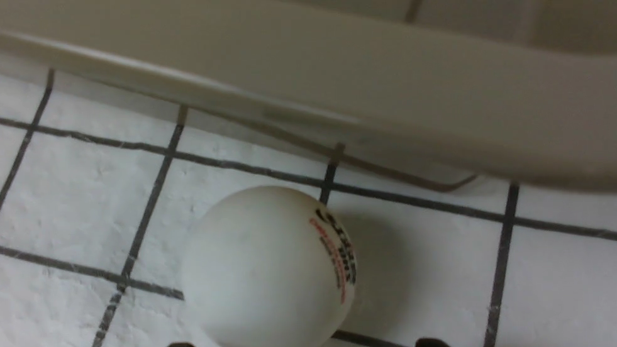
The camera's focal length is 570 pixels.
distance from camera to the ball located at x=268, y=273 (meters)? ~0.114 m
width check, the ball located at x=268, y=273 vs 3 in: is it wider No
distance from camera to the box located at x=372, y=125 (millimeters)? ~62 mm
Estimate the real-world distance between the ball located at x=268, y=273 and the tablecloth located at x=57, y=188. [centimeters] ~8.8 cm
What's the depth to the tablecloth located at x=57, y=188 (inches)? ~6.7 in
